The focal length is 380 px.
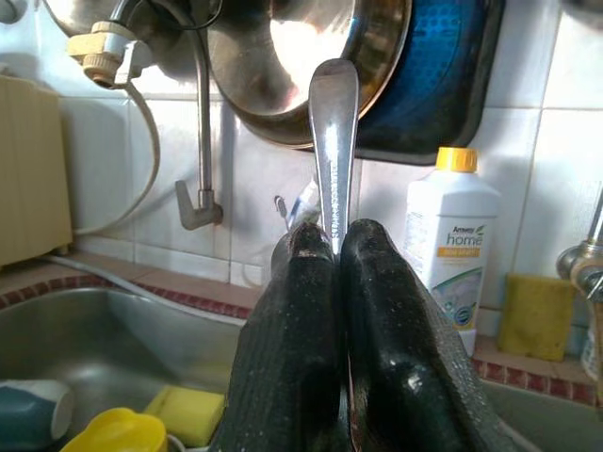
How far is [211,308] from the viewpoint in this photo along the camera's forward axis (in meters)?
0.51

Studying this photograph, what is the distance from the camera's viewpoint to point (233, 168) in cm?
55.8

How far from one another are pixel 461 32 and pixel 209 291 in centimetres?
45.4

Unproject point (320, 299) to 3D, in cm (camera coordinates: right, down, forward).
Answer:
(0.3, 1.3, 6.5)

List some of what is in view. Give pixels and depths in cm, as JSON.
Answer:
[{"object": "white bottle", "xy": [453, 244], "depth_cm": 37.6}]

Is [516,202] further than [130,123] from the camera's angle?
No

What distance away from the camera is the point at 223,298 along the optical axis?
1.778ft

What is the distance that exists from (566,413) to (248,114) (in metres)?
0.47

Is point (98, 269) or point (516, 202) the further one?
point (98, 269)

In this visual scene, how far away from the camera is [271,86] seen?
43.8cm

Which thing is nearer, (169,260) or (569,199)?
(569,199)

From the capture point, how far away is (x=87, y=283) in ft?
1.88

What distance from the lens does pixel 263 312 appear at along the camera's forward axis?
0.214 ft

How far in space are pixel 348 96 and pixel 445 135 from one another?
12.81 inches

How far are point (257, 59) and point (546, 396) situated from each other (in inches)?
18.64

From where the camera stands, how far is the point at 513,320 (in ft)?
1.40

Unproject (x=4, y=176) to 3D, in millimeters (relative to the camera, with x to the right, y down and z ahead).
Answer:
(-427, -64, 544)

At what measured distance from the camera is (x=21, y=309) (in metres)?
0.52
